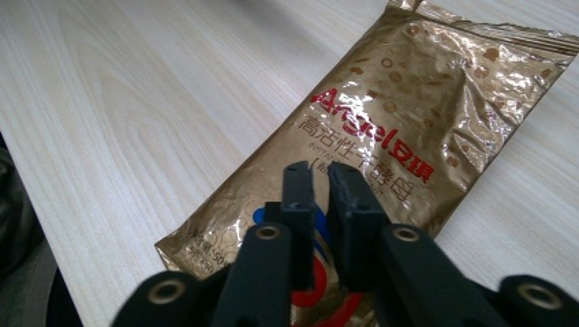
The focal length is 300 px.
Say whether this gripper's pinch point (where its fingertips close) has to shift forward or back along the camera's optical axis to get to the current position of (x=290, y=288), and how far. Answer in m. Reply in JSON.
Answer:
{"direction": "back", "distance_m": 0.058}

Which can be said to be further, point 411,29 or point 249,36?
point 249,36

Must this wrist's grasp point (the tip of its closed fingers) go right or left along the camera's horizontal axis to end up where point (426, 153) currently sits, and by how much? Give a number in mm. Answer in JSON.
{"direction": "right", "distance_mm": 52}

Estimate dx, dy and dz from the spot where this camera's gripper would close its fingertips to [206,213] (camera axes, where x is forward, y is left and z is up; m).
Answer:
(0.019, 0.045, -0.016)

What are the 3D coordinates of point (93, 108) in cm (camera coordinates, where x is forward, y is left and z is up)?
(18.6, 12.3, 3.5)

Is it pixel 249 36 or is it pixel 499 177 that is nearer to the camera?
pixel 499 177

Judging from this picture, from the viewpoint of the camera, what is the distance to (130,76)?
193mm

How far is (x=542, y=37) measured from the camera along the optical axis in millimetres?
136

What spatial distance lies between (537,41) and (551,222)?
84 millimetres

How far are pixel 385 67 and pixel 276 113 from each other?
0.06 meters

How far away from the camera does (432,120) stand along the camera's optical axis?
0.443 ft

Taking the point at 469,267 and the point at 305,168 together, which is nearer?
the point at 305,168

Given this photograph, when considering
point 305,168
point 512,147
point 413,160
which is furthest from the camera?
point 512,147

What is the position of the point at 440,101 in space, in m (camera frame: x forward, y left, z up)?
(0.138, -0.071, 0.029)

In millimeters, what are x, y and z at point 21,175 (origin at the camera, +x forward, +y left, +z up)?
(172, 156, -7)

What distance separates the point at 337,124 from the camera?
0.444 feet

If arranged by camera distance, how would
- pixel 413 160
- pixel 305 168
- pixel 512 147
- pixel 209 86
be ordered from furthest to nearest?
1. pixel 209 86
2. pixel 512 147
3. pixel 413 160
4. pixel 305 168

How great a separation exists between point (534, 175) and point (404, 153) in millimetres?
71

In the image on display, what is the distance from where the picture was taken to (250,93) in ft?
0.58

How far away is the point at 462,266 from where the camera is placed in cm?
13.0

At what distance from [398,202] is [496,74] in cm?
8.0

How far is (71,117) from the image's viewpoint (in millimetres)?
185

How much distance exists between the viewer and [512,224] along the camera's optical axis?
13.5 centimetres

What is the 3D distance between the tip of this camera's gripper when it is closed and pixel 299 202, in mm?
38

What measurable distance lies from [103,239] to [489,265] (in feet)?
0.61

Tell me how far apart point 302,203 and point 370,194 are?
0.061 ft

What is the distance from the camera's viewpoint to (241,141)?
0.17m
